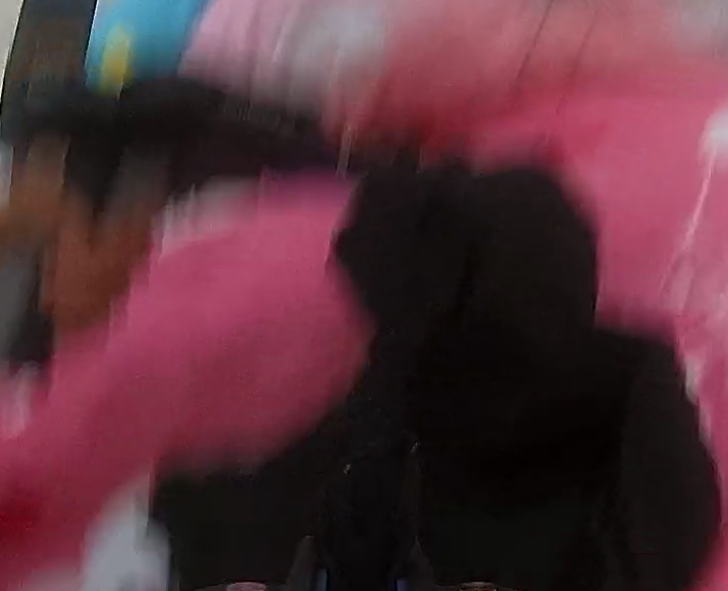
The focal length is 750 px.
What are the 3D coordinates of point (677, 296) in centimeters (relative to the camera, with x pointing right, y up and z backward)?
(14.5, 0.2, -33.6)

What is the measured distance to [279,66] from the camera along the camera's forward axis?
0.603 m

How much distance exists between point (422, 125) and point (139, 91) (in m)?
0.399

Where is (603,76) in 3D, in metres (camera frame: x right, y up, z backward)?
(0.199, 0.187, -0.608)

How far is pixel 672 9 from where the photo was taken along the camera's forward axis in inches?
20.98

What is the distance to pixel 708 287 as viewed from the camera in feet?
1.093

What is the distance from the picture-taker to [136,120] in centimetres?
28.3

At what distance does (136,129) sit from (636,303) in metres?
0.233

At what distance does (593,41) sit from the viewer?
0.595 meters

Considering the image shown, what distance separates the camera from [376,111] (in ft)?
2.043

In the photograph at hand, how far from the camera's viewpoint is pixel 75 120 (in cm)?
27.9

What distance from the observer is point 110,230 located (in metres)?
0.297

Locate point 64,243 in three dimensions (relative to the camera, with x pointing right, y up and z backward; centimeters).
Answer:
(-11.7, 2.2, -28.7)

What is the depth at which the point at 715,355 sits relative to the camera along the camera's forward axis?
28.6cm
